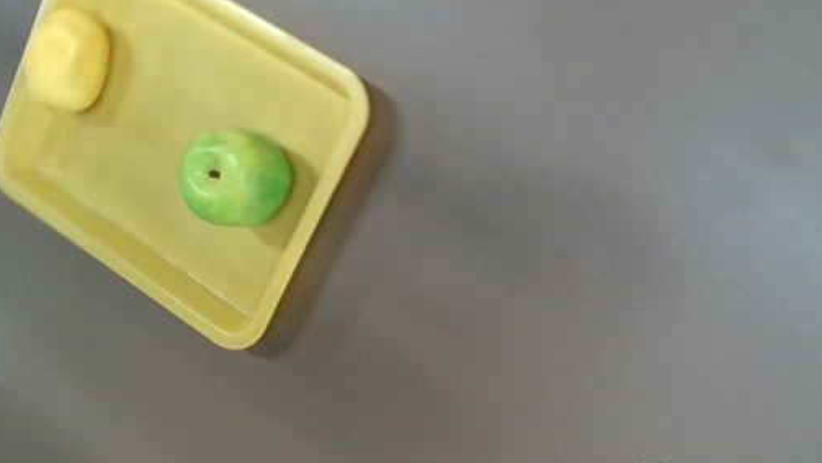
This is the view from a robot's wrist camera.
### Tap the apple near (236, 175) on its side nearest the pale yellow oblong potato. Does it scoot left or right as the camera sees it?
right

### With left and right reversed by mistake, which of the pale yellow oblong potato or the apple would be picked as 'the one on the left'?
the apple

